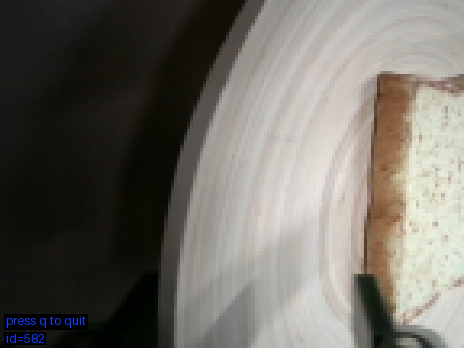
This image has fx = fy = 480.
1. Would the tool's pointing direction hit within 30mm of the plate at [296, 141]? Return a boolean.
False
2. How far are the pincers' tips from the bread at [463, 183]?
132mm
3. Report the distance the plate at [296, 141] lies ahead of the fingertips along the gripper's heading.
13mm
